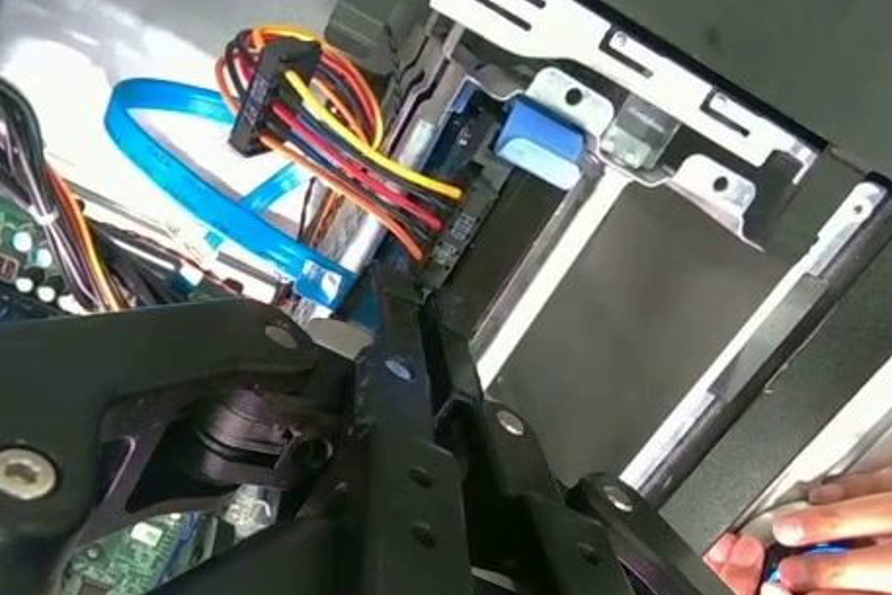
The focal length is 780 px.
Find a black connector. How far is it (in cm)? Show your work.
Location: (287, 55)
Edge pixels: (246, 154), (298, 40)
Size in pixels = √((298 - 246)² + (154 - 40)²) = 125 px
Actual size ≈ 2.5 cm
Depth = focal length · actual size / size in pixels = 780 · 2.5 / 125 = 15.6 cm
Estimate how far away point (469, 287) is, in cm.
17.2
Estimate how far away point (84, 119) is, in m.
0.304
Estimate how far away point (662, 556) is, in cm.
10.8
